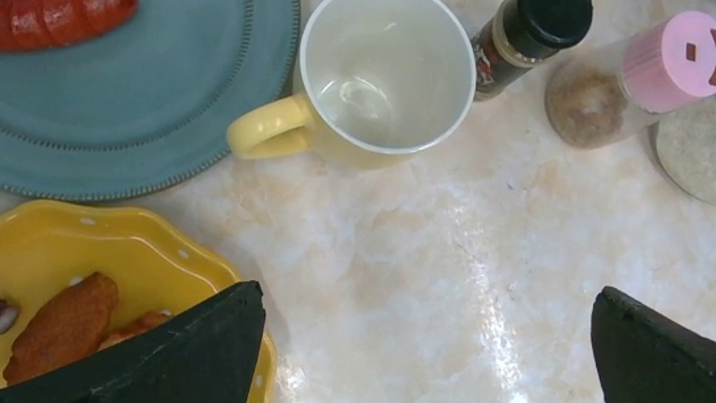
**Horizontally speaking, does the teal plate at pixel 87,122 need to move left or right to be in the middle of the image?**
right

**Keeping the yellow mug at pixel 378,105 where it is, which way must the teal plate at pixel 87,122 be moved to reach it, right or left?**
right

